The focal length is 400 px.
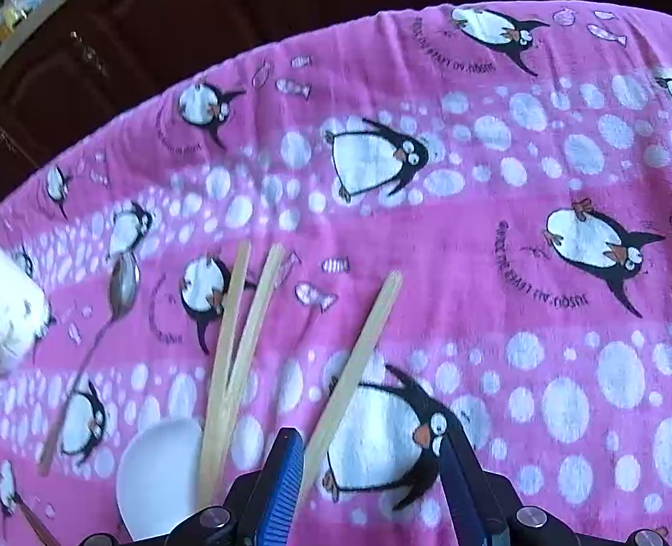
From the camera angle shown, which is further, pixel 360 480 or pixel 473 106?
pixel 473 106

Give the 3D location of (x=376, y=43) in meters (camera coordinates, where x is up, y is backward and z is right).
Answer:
(0.140, -0.215, 0.021)

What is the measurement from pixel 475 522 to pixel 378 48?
23.7 centimetres

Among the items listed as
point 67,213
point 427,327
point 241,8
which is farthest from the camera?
point 241,8

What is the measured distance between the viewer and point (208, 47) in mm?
747

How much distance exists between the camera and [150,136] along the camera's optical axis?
10.79 inches

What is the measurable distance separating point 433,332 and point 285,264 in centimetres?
8.4

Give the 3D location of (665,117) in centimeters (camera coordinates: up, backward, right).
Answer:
(8.9, -14.4, 16.2)

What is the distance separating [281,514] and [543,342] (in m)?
0.106

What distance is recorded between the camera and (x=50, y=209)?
1.075 ft

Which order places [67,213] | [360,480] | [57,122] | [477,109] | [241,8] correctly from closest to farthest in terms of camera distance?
1. [360,480]
2. [477,109]
3. [67,213]
4. [241,8]
5. [57,122]

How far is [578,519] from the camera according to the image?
3.68 inches

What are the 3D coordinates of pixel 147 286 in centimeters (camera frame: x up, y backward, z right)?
(-0.5, -23.5, -11.8)

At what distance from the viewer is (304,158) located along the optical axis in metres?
0.228

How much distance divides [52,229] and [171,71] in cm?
62.0

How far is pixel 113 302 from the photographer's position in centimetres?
24.2

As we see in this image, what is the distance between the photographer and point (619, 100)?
16.0 cm

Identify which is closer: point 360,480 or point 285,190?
point 360,480

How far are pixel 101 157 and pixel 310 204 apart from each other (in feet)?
0.703

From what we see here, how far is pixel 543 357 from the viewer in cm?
12.7

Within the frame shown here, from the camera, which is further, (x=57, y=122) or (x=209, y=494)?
(x=57, y=122)

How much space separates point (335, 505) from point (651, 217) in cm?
17.6

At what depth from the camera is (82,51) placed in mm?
685
